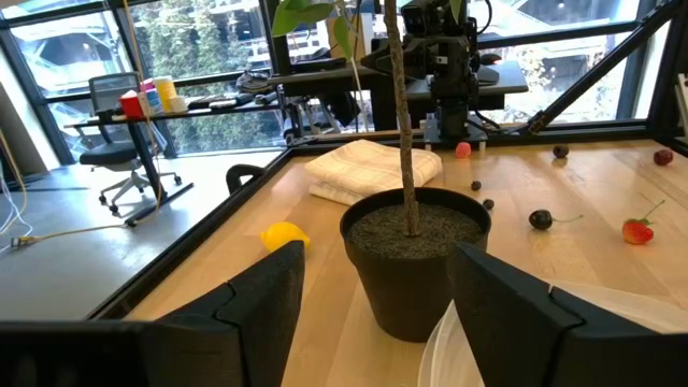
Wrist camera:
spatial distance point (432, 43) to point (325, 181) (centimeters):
27.8
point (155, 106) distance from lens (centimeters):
216.5
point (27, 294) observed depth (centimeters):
175.0
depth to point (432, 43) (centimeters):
55.0
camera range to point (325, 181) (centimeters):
57.4
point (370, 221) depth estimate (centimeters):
29.8
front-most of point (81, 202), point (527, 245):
point (527, 245)
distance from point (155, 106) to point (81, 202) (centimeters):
132.9
